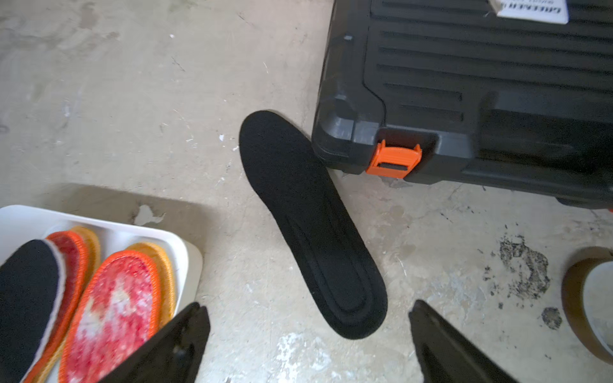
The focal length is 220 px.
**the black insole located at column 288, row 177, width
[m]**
~0.068 m

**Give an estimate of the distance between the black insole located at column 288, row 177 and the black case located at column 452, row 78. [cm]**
~16.4 cm

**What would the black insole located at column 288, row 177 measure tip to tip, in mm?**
~240 mm

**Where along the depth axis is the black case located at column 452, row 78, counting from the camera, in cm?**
~17.2 cm

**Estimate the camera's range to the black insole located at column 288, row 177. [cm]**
~23.1 cm

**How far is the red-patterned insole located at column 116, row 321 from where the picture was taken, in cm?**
~18.1 cm

